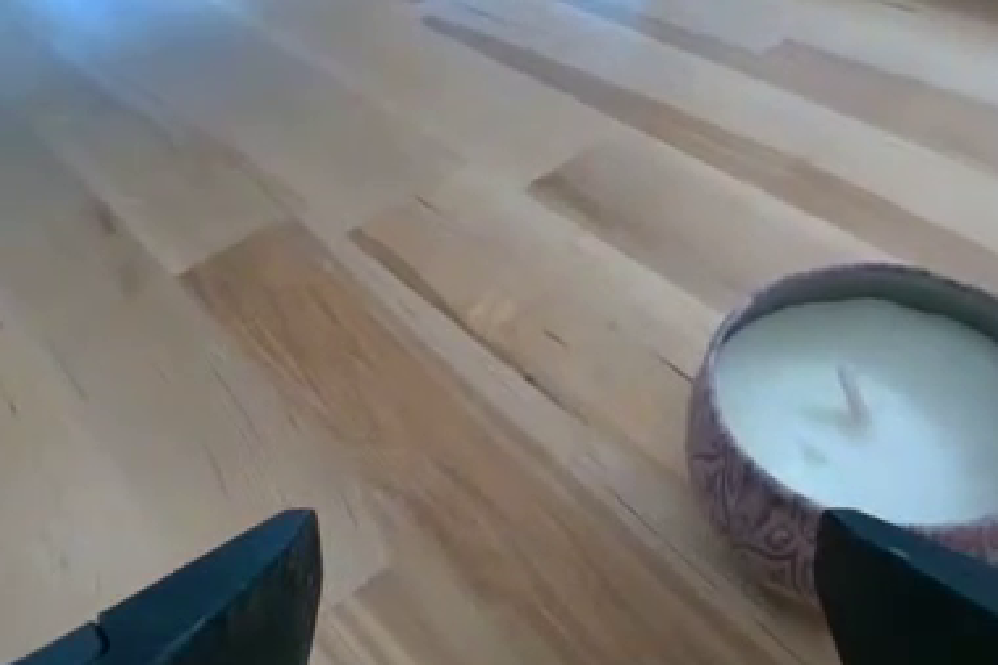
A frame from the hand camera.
Is the round candle cup inside a full-height crop that spans from the image's left edge to the gripper?
Answer:
no
Which half of the picture would contain the round candle cup, left or right, after a flip that keeps the top and bottom edges where they are?
Answer:
left
